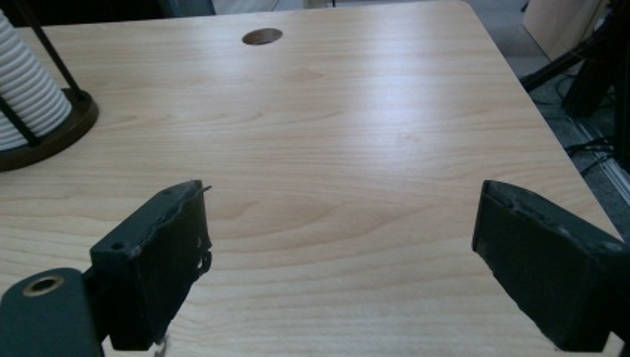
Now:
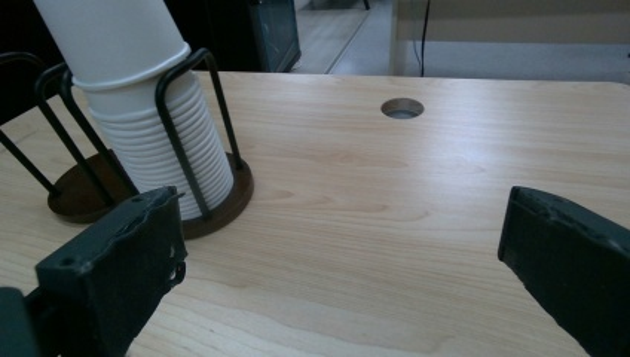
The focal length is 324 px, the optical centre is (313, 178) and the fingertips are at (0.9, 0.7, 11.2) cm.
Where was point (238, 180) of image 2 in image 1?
[77, 109]
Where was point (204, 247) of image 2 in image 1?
[33, 172]
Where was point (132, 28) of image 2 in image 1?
out of view
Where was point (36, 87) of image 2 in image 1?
out of view
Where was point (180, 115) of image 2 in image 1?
out of view
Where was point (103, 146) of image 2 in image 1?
out of view
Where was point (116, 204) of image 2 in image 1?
out of view
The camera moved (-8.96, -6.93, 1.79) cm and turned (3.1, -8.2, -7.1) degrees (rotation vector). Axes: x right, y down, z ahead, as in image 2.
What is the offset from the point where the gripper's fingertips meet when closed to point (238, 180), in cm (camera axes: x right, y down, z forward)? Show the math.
In image 1: (77, 109)
Lens distortion: small
Without the rotation = (77, 109) rotated by (-3.1, 8.2, 7.1) degrees = (152, 109)
Shift in x = 152 - 238 = -86 px
Pixels from centre = 152 - 313 = -161 px
Depth = (focal length × move right - pixels from centre × move ahead) / shift = (324 × (-8.96) - (-161) × 1.79) / (-86) = (-2903.04 - (-288.19)) / (-86) = -2614.85 / (-86) = 30.4 cm
Right of the camera = (x - centre x) × depth / focal length = (238 - 313) × 30.4 / 324 = -7.0 cm
Down from the camera = (y - centre y) × depth / focal length = (180 - 178) × 30.4 / 324 = 0.2 cm
Offset = (right, down, depth) - fingertips = (-7.0, 0.2, 30.4) - (0.9, 0.7, 11.2) = (-7.9, -0.5, 19.2) cm
Between the fingers? no
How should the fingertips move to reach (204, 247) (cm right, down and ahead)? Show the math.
In image 1: (33, 172)
Lens distortion: small
Without the rotation = (33, 172) rotated by (-3.1, 8.2, 7.1) degrees = (107, 161)
Shift in x = 107 - 204 = -97 px
Pixels from centre = 107 - 313 = -206 px
Depth = (focal length × move right - pixels from centre × move ahead) / shift = (324 × (-8.96) - (-206) × 1.79) / (-97) = (-2903.04 - (-368.74)) / (-97) = -2534.3 / (-97) = 26.1 cm
Right of the camera = (x - centre x) × depth / focal length = (204 - 313) × 26.1 / 324 = -8.8 cm
Down from the camera = (y - centre y) × depth / focal length = (247 - 178) × 26.1 / 324 = 5.6 cm
Offset = (right, down, depth) - fingertips = (-8.8, 5.6, 26.1) - (0.9, 0.7, 11.2) = (-9.7, 4.9, 14.9) cm
Between the fingers? no
